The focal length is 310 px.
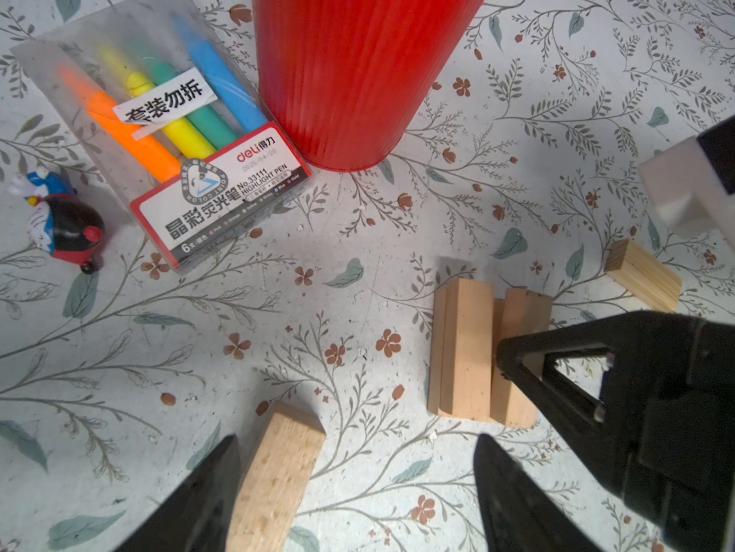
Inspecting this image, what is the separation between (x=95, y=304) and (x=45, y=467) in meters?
0.07

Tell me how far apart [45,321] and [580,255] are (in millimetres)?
359

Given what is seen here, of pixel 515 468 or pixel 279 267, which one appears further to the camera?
pixel 279 267

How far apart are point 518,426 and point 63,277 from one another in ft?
0.86

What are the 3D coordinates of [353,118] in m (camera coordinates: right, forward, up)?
(-0.008, 0.163, 0.077)

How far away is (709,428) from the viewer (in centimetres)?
9.7

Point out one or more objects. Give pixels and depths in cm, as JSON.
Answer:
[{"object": "loose tan block", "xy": [278, 478], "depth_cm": 14.7}, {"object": "red pencil cup", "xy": [358, 81], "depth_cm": 13.9}]

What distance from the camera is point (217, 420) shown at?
169 mm

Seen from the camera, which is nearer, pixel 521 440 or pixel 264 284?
pixel 264 284

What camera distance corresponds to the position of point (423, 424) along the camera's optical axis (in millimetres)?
200

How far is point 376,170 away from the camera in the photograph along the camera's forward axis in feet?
0.72

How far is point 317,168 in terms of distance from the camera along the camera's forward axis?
0.21 m

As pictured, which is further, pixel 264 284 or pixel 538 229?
pixel 538 229

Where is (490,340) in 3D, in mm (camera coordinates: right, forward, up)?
(74, 190, -36)

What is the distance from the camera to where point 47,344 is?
0.15 meters

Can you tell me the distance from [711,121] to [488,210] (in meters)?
0.30

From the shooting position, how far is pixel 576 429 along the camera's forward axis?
0.14 metres

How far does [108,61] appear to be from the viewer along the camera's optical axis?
0.17 metres
